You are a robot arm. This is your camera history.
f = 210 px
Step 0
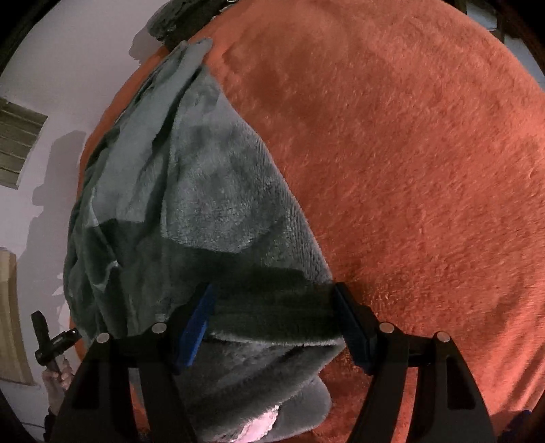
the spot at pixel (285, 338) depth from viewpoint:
10.3 cm
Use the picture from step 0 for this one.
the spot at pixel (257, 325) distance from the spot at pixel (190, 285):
5.4 cm
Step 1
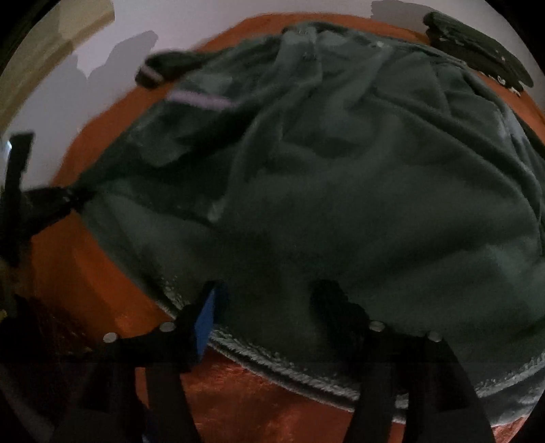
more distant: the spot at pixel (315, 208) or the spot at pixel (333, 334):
The spot at pixel (315, 208)
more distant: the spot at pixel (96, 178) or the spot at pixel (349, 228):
The spot at pixel (96, 178)
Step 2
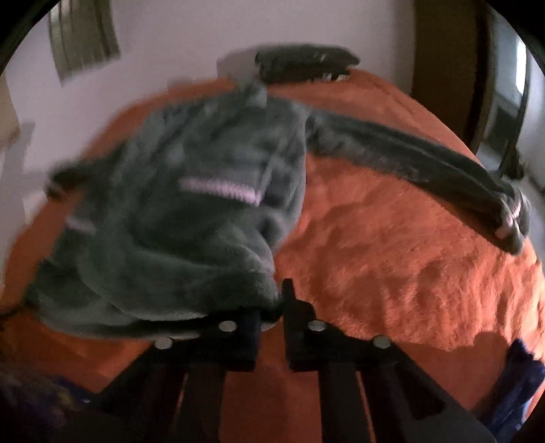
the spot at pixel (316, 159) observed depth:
26.4 cm
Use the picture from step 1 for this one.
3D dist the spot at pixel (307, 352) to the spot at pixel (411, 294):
7.2 cm
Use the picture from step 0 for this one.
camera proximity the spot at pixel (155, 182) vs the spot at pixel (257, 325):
The spot at pixel (257, 325)
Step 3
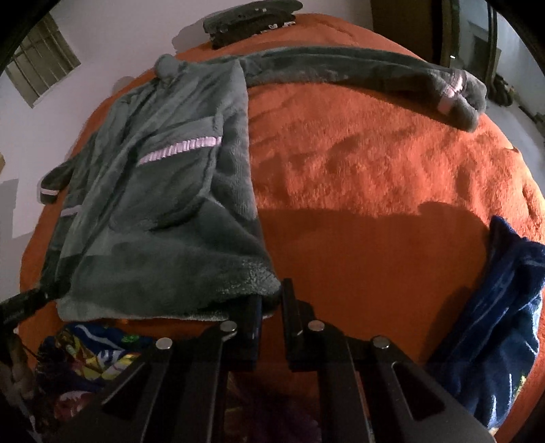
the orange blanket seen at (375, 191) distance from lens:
15.5 cm
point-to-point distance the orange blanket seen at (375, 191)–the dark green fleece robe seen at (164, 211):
19.1 cm
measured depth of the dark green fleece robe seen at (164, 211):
18.2 cm
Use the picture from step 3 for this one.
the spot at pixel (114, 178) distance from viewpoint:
24.0 cm
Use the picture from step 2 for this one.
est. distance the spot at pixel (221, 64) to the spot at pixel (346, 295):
134.8 cm
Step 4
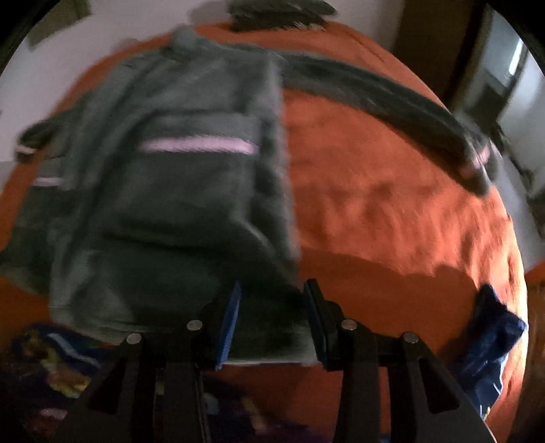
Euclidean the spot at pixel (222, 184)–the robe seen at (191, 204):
3.0 cm
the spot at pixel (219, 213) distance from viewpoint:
15.3 cm
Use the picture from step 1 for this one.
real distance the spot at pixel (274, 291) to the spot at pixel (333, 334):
4.7 cm
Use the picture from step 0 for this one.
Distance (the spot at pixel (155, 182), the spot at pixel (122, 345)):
14.5 cm
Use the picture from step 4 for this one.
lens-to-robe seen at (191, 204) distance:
15.6 cm
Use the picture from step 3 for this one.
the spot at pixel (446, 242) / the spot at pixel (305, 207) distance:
12.2 cm
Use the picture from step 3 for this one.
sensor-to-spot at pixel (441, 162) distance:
14.7 cm
